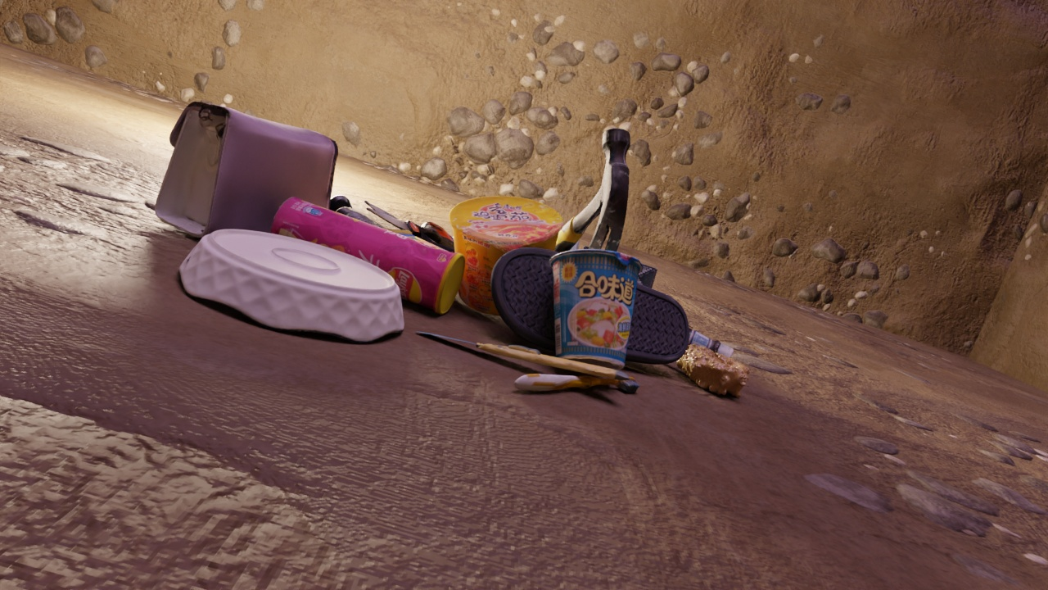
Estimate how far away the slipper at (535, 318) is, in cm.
87.8
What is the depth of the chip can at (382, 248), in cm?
84.7
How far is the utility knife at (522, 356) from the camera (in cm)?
72.5
